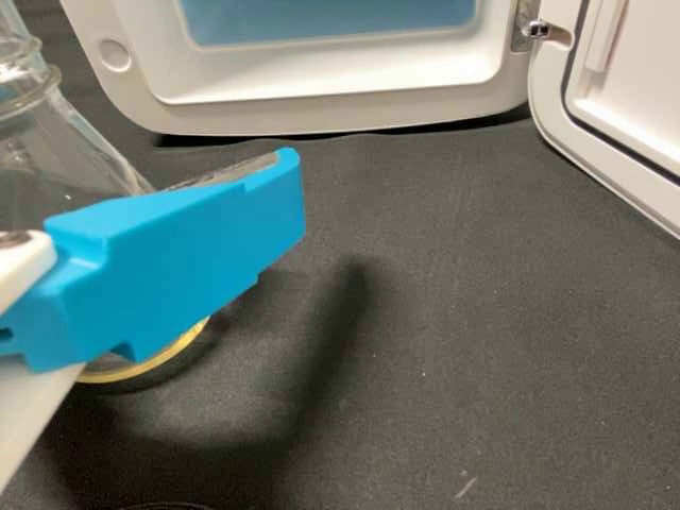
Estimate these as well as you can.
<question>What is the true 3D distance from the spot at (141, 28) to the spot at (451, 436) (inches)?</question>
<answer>10.8 inches.</answer>
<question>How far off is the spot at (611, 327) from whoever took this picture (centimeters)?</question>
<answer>18.1 centimeters.</answer>
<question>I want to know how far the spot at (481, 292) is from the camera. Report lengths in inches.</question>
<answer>7.9 inches.</answer>
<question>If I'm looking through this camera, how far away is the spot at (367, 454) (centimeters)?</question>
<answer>15.7 centimeters.</answer>
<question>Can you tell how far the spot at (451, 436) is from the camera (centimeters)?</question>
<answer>15.8 centimeters.</answer>
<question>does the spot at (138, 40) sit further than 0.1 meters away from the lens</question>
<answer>Yes.</answer>
